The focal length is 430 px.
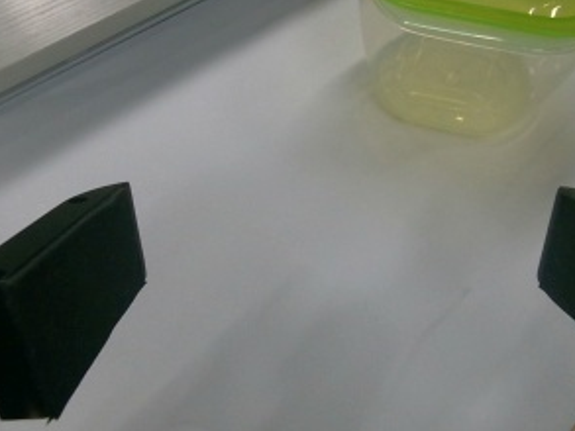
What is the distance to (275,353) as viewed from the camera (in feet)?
0.43

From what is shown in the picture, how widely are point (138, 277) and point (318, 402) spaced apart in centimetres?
6.5

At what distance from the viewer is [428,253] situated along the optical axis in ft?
0.47

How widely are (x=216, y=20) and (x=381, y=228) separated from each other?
0.14m

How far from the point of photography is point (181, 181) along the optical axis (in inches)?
6.55

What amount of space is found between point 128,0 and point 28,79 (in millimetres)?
58

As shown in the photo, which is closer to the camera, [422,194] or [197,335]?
[197,335]

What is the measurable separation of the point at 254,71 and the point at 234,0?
0.06m

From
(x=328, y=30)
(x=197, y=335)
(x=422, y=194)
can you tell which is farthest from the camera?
(x=328, y=30)

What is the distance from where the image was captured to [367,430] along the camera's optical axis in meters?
0.12

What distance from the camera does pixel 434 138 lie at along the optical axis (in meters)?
0.17

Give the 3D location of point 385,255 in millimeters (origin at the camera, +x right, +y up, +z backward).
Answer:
(34, -14, -145)

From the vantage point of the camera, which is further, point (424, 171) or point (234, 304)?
point (424, 171)

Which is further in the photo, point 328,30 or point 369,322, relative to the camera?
point 328,30

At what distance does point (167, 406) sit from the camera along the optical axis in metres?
0.12

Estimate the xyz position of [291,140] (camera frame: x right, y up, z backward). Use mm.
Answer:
(2, 31, -175)

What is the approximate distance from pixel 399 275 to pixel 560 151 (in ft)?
0.29

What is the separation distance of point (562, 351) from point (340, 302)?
0.07 meters

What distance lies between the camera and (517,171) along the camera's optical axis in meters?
0.16

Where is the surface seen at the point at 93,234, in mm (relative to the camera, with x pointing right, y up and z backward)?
(-34, -3, -76)

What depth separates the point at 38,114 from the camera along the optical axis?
190mm

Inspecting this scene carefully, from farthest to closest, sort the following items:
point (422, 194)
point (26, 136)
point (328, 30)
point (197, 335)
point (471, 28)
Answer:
point (328, 30), point (26, 136), point (422, 194), point (197, 335), point (471, 28)

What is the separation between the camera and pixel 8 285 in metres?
0.06
